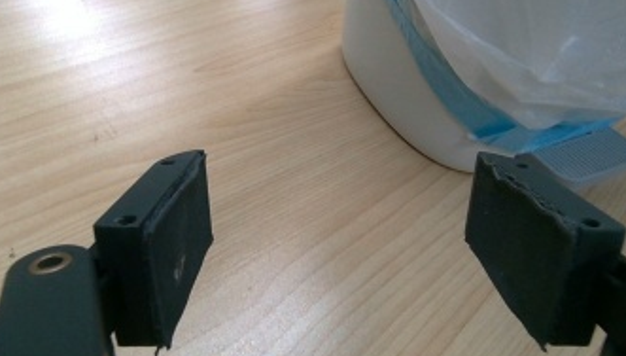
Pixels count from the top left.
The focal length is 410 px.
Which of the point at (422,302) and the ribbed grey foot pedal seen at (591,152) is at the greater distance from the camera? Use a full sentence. Ranking the point at (422,302) and the ribbed grey foot pedal seen at (591,152) by depth, the farther comes out as the ribbed grey foot pedal seen at (591,152).
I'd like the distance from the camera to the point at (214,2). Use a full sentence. Seen from the camera, the point at (214,2) lies at a depth of 35.4 cm.
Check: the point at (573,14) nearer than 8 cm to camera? No
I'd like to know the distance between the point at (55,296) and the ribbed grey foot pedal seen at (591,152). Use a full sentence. The estimated distance from the ribbed grey foot pedal seen at (591,152) to the point at (55,296) is 26.3 cm.
